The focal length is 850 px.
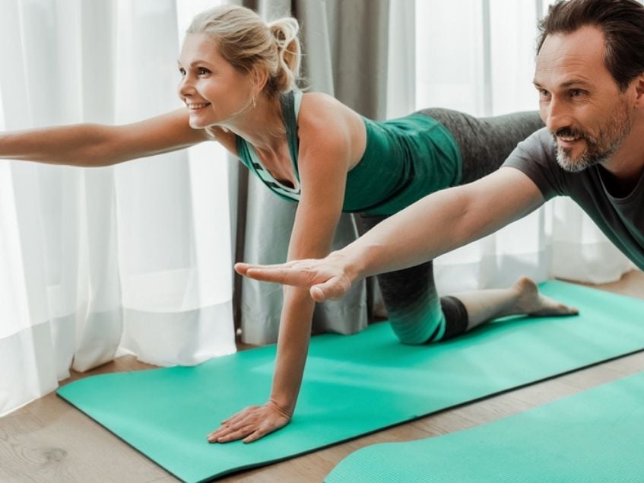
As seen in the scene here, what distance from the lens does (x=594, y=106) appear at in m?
1.43

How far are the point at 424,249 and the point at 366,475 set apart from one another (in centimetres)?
50

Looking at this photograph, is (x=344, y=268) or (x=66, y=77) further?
(x=66, y=77)

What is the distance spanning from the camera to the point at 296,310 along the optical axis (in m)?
1.98

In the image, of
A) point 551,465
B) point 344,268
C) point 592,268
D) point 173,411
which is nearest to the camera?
point 344,268

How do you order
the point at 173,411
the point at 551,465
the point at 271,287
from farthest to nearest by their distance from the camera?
the point at 271,287, the point at 173,411, the point at 551,465

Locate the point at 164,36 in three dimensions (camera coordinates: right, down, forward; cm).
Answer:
(-44, -57, 240)

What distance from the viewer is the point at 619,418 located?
6.49 ft

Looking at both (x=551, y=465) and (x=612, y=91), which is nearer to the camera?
(x=612, y=91)

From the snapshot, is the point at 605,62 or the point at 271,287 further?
the point at 271,287

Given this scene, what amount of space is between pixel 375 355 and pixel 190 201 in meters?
0.71

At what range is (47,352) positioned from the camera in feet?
7.47

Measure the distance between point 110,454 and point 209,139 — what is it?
2.69 feet

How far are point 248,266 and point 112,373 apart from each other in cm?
136

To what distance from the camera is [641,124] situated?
1506 millimetres

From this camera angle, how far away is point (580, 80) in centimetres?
141

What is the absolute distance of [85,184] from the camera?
2.36 metres

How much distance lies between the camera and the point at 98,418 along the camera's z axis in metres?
2.06

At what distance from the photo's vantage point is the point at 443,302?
2.66 meters

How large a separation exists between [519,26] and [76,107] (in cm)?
179

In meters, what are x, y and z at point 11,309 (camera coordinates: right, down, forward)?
(-0.79, 0.17, 2.19)

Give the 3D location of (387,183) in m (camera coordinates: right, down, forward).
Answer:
(0.17, -0.15, 2.24)

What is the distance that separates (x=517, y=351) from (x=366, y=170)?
0.78 m
